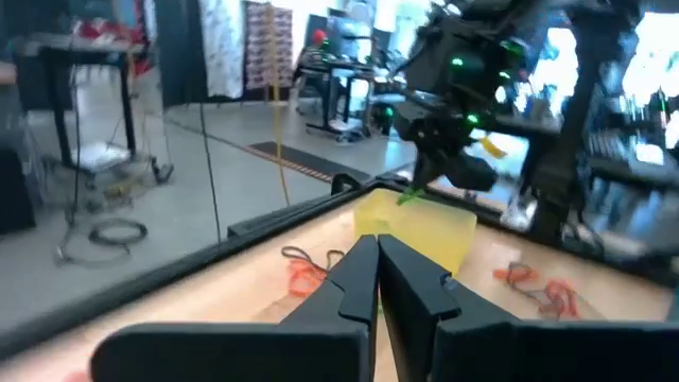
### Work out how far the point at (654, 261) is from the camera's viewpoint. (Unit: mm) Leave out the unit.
582

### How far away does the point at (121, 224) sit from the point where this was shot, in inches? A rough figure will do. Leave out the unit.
83

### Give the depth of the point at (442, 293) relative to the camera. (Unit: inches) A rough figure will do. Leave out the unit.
3

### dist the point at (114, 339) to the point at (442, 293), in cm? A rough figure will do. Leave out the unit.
5

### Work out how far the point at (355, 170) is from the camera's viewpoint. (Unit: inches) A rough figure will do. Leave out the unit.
139

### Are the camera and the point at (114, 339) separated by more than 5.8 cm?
nope

